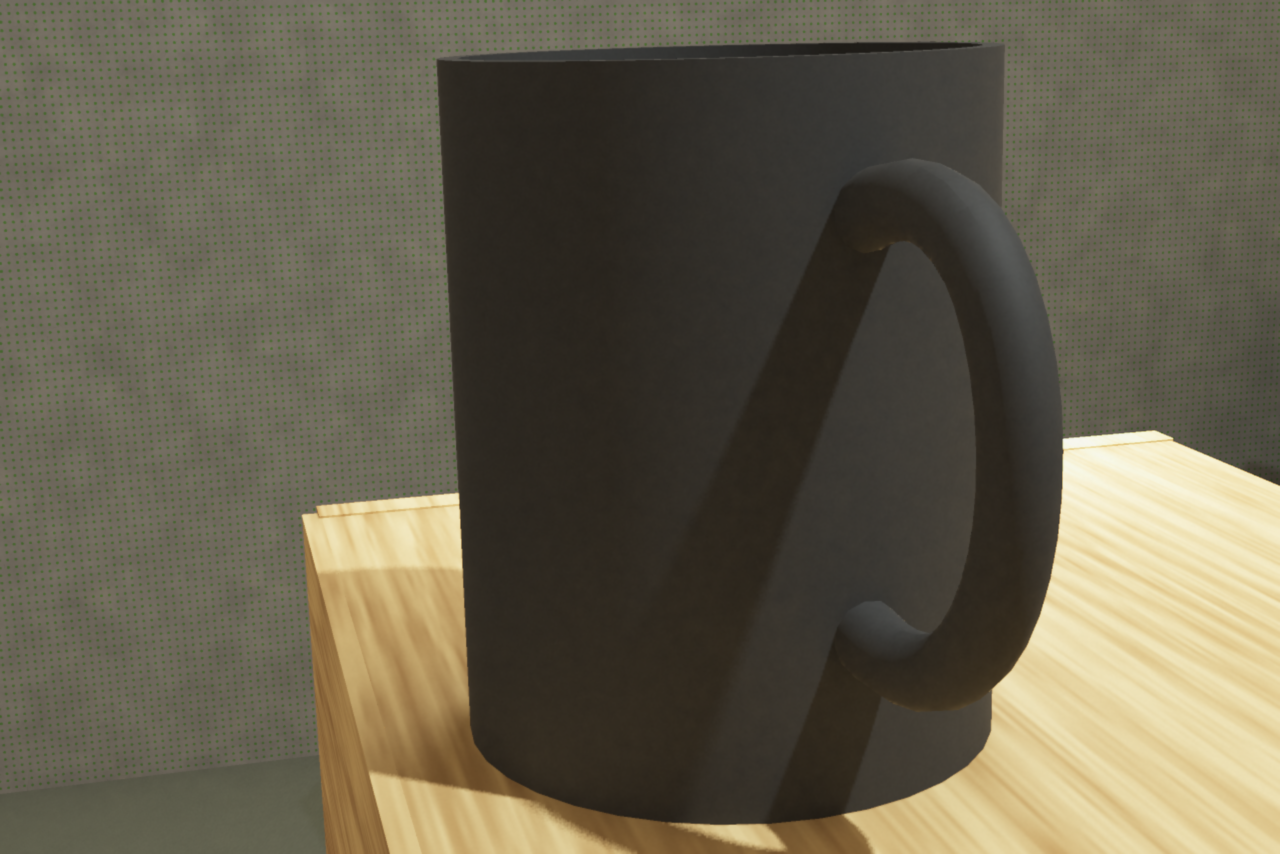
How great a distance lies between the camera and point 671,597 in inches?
9.22

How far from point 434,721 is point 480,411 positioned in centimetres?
5.8

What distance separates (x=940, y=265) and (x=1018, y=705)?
0.326ft

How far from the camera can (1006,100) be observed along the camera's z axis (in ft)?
9.537

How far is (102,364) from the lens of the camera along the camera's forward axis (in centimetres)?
264.2

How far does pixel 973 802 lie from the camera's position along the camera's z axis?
0.245 metres

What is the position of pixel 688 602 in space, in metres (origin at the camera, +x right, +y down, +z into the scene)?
(0.006, 0.023, 0.234)

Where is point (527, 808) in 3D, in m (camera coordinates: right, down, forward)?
(-0.015, 0.053, 0.247)

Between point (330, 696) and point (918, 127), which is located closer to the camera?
point (918, 127)

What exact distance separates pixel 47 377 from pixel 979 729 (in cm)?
254.0

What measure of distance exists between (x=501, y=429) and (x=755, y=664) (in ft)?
0.153

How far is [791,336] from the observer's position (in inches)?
8.90

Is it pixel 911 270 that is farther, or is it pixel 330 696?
pixel 330 696

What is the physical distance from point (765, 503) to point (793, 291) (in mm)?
28

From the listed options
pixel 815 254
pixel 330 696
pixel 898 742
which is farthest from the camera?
pixel 330 696

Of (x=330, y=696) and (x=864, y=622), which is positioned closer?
(x=864, y=622)

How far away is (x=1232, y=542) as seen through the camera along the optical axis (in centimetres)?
35.9

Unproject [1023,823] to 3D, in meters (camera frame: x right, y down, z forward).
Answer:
(0.051, 0.053, 0.239)

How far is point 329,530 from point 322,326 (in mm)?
2369

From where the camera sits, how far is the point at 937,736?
0.818ft

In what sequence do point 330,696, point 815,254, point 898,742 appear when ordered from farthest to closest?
point 330,696 > point 898,742 > point 815,254

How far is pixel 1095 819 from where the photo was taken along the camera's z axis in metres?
0.239

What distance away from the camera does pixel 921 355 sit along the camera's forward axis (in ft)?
0.769
